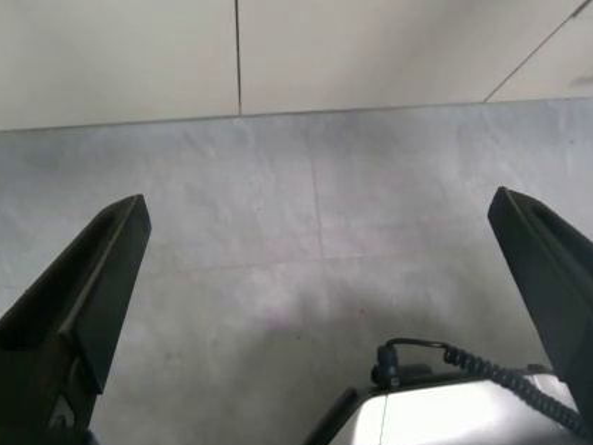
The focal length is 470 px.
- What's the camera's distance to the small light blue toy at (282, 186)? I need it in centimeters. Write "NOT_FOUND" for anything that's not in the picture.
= NOT_FOUND
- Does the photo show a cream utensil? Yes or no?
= No.
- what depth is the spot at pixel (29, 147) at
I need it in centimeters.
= 75.7
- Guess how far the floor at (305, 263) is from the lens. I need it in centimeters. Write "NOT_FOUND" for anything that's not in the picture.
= 75.9
